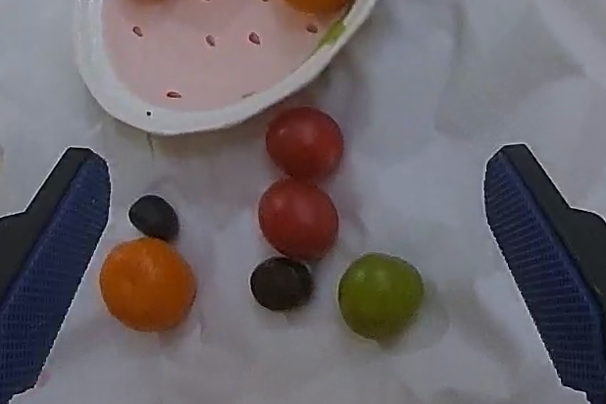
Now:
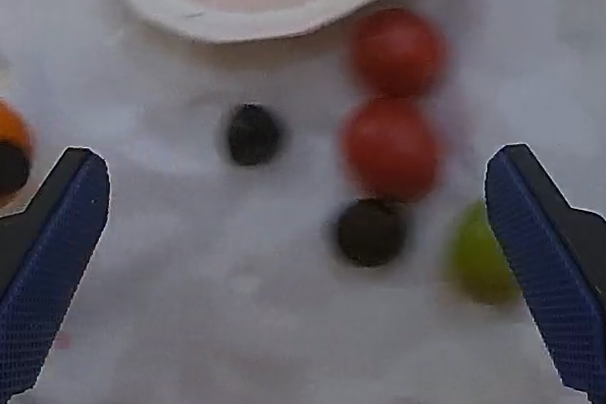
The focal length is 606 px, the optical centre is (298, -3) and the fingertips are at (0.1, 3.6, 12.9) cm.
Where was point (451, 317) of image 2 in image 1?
[346, 351]
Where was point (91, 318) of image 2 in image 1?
[66, 356]
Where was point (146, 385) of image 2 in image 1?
out of view
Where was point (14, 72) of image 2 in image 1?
[6, 159]
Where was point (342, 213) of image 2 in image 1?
[257, 270]
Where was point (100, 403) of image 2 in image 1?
out of view
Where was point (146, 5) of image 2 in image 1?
[112, 106]
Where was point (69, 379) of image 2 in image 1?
out of view
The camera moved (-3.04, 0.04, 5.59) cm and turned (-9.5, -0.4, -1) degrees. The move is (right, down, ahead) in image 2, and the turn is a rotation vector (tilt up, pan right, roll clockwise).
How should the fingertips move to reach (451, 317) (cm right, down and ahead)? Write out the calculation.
Same point in image 1: (346, 351)
Lens distortion: too large to triangulate
Depth ≈ 16.8 cm
Right of the camera ≈ 4.9 cm
Down from the camera ≈ 10.1 cm
From the fingertips = (right, down, depth) − fingertips = (4.9, 10.1, 16.8) − (0.1, 3.6, 12.9) = (4.8, 6.5, 3.9) cm
If I closed now, would that point be between the fingertips? no
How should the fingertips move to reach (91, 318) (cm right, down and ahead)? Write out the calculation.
Same point in image 1: (66, 356)
Lens distortion: too large to triangulate
Depth ≈ 22.3 cm
Right of the camera ≈ -8.9 cm
Down from the camera ≈ 13.8 cm
From the fingertips = (right, down, depth) − fingertips = (-8.9, 13.8, 22.3) − (0.1, 3.6, 12.9) = (-9.0, 10.2, 9.4) cm
If I closed now, would that point be between the fingertips? no
